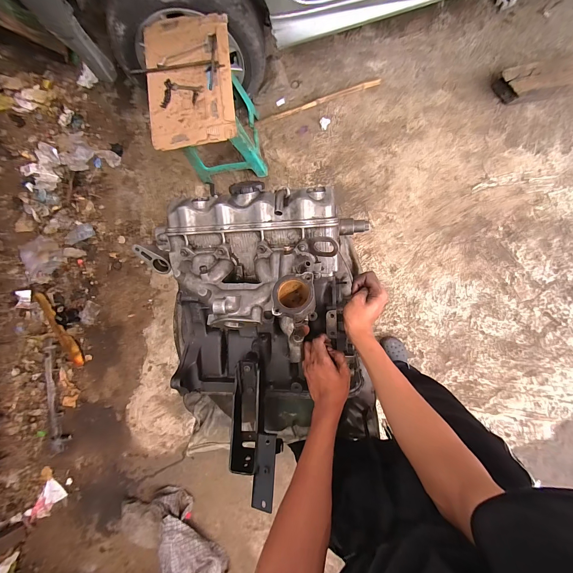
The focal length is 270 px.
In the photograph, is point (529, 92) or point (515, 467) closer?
point (515, 467)

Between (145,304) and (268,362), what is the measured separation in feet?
3.546

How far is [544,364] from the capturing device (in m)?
1.097

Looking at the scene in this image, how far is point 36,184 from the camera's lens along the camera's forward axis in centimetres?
135.2

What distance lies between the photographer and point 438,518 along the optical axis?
1.074 feet

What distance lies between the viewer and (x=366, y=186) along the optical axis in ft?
4.056

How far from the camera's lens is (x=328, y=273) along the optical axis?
1.614 ft

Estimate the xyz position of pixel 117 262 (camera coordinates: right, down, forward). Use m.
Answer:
(-0.852, -0.120, 1.380)

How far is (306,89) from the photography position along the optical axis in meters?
1.301

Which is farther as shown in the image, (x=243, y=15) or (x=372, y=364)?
(x=243, y=15)

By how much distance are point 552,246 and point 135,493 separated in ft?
7.038

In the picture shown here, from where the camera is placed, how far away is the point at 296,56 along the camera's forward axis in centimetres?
131.0

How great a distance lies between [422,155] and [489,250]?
19.53 inches

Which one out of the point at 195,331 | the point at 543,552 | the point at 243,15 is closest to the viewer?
the point at 543,552

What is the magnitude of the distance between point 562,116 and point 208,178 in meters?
1.519

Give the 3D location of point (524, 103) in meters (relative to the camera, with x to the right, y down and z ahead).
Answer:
(0.985, -0.760, 1.132)

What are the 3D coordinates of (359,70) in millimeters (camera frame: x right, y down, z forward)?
(336, -995, 1258)

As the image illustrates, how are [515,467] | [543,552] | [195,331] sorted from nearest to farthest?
[543,552]
[515,467]
[195,331]

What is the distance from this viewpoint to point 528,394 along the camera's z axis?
3.587 ft

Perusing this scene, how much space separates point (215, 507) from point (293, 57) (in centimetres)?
213.6

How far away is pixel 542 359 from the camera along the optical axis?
1100 mm

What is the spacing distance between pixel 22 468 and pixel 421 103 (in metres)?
2.528

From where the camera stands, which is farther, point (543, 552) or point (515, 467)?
point (515, 467)
